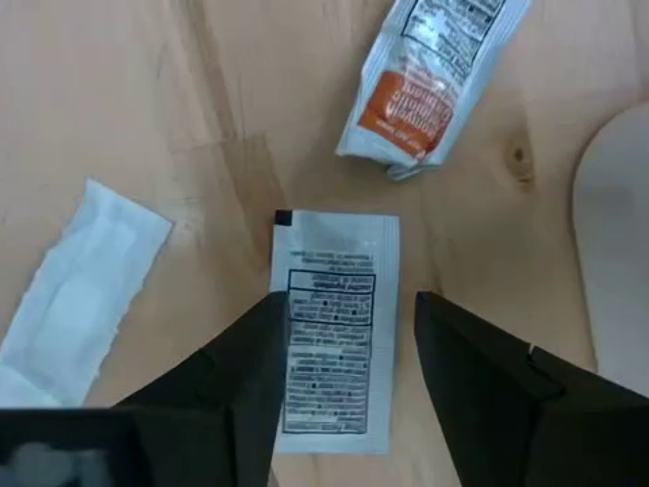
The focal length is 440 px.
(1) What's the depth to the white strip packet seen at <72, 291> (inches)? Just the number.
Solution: 4.0
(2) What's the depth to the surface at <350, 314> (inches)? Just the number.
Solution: 4.3
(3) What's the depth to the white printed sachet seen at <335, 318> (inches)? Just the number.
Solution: 4.3
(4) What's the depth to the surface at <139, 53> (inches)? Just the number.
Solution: 3.7
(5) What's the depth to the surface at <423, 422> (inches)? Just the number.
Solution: 4.6
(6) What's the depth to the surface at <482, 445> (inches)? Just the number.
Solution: 3.0
